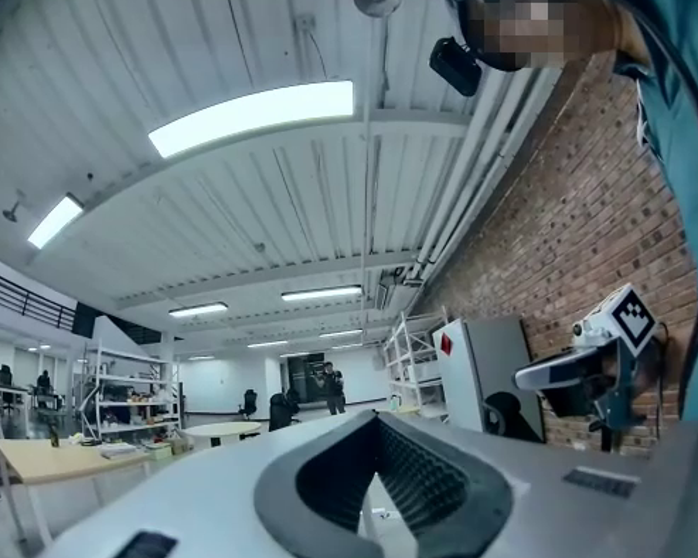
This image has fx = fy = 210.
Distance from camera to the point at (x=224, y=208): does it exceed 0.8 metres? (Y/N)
Y

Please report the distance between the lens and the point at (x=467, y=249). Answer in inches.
85.0 inches

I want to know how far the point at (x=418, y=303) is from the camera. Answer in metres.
4.169 metres

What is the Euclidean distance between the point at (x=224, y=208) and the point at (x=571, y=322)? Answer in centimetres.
301.4 centimetres

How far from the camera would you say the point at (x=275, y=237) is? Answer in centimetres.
254.4 centimetres

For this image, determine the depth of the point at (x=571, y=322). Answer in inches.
35.8 inches

